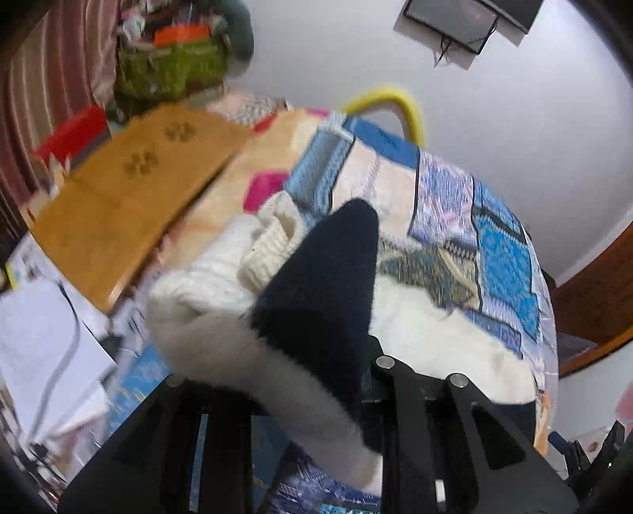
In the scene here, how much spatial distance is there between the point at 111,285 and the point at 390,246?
469mm

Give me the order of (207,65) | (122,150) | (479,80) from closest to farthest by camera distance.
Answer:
(122,150)
(479,80)
(207,65)

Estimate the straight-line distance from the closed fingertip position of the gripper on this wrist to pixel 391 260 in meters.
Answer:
0.292

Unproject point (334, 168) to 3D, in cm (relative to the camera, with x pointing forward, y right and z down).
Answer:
(45.5, 3.4, -16.9)

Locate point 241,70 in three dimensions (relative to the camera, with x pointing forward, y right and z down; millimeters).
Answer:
(1091, -456, -1107)

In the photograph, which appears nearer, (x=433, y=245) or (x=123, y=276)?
(x=123, y=276)

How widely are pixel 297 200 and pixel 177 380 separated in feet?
1.112

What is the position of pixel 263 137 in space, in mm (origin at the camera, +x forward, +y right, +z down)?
(467, -115, -250)

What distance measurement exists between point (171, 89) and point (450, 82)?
1389mm

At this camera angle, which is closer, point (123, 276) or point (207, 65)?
point (123, 276)

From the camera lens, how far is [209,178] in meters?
0.414

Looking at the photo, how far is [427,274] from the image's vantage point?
0.376 metres

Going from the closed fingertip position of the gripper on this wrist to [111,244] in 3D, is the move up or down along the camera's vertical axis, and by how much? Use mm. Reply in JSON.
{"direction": "up", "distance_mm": 51}

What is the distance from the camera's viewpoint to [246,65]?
3.498ft

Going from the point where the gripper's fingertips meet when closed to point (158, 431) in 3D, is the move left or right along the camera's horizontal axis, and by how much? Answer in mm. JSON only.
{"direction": "left", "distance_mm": 41}

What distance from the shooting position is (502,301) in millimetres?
340

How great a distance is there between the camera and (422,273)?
37.7 cm

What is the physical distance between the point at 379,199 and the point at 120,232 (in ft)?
1.567

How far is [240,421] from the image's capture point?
0.162 ft

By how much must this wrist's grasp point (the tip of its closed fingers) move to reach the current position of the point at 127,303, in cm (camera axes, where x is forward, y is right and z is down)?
(15.7, -29.6, 4.0)

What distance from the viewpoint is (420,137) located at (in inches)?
45.16

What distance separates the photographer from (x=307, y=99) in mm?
1179

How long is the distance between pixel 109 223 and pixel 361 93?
1.266 meters

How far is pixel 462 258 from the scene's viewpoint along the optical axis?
16.10 inches

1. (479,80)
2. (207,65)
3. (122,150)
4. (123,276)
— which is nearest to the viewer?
(123,276)

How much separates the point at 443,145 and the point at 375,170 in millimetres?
1002

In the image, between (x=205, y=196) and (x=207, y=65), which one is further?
(x=207, y=65)
